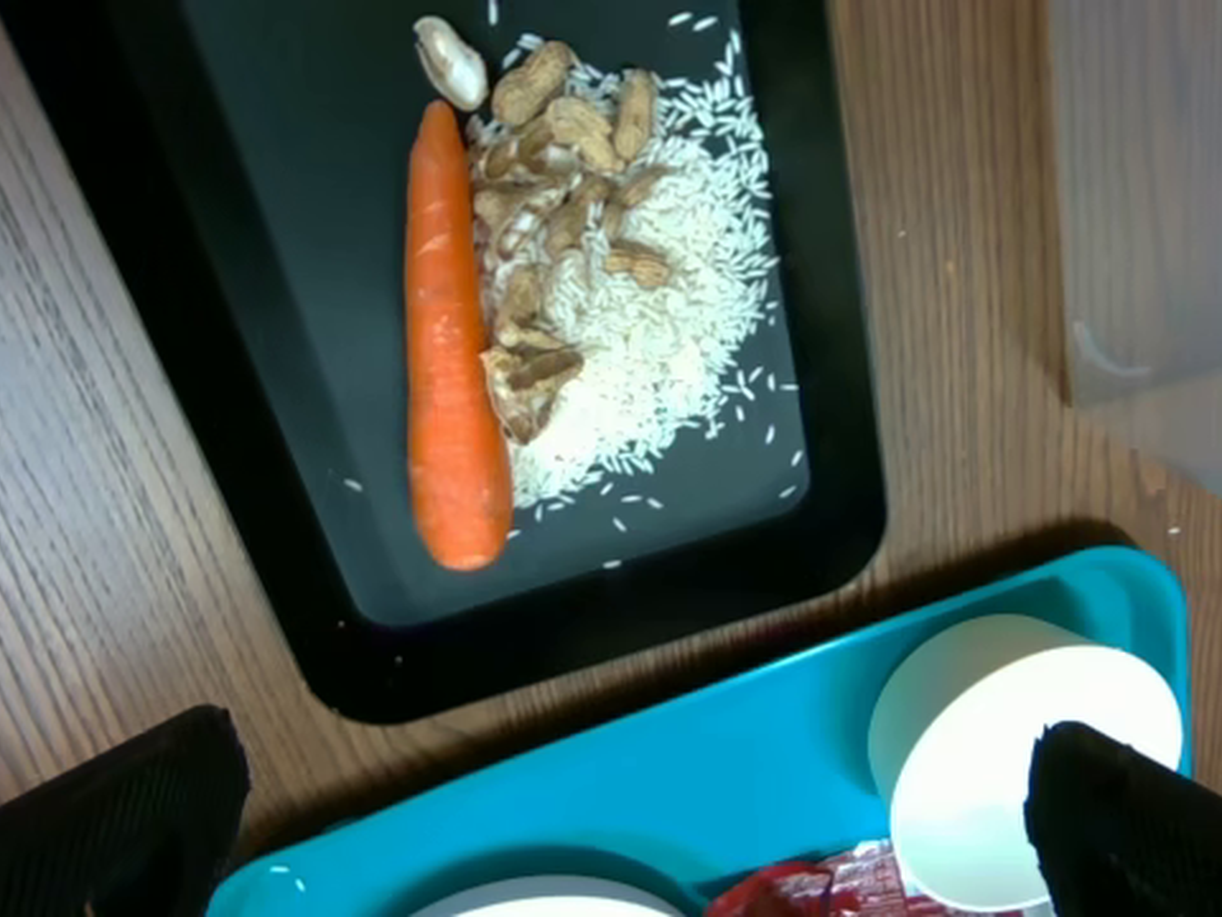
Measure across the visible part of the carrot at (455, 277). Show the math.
True span ≈ 13.3 cm
Edge pixels: (451, 110), (462, 568)
Span in pixels = √((462 - 451)² + (568 - 110)²) = 458 px
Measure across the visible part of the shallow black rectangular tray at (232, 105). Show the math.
True span ≈ 19.4 cm
Edge pixels: (164, 365), (859, 281)
Span in pixels = √((859 - 164)² + (365 - 281)²) = 700 px
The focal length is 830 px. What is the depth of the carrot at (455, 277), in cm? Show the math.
Distance from the camera = focal length · true span / span in pixels = 830 · 13.3 / 458 = 24.1 cm
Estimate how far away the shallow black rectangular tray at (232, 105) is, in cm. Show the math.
Distance from the camera = focal length · true span / span in pixels = 830 · 19.4 / 700 = 23.0 cm
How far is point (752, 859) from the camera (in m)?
0.359
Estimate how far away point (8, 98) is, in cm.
21.7
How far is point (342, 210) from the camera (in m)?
0.240
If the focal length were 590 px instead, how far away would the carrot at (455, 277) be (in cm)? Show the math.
Distance from the camera = focal length · true span / span in pixels = 590 · 13.3 / 458 = 17.1 cm
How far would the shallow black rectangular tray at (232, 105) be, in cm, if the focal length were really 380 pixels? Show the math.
Distance from the camera = focal length · true span / span in pixels = 380 · 19.4 / 700 = 10.5 cm
